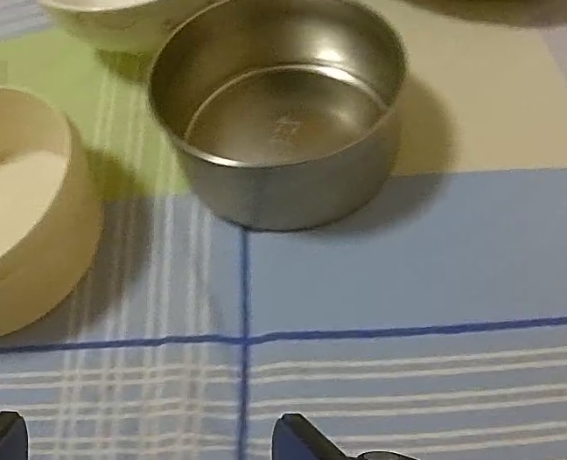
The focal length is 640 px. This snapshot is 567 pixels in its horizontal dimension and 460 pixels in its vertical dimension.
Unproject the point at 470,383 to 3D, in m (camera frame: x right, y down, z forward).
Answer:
(0.072, 0.056, 0.235)

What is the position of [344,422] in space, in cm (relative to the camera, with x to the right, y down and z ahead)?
(2.4, 7.0, 23.3)

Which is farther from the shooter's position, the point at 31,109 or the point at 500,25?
the point at 500,25

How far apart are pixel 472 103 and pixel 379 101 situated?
0.155 ft

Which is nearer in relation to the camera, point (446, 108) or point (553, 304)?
point (553, 304)

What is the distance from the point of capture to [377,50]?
0.957 ft

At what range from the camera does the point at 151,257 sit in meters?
0.281

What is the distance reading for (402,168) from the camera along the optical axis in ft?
0.955

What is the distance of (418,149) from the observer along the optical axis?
0.972 ft

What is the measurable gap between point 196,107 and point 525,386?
197 millimetres

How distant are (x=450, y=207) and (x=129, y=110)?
171mm

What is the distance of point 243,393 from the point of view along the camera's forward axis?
0.795ft

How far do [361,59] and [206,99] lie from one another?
79 millimetres

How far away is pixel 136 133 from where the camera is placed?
324 mm

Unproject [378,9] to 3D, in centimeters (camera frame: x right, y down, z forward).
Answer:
(5.7, -12.4, 35.4)

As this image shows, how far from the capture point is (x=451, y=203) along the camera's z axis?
0.279 metres

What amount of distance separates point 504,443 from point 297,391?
0.266 ft

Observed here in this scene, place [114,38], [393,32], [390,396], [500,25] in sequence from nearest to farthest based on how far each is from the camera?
[390,396] → [393,32] → [114,38] → [500,25]

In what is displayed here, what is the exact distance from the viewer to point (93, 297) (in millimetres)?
271

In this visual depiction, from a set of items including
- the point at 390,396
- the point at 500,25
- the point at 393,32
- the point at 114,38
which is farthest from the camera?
the point at 500,25

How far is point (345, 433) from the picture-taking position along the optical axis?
230 millimetres

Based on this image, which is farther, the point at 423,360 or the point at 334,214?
the point at 334,214
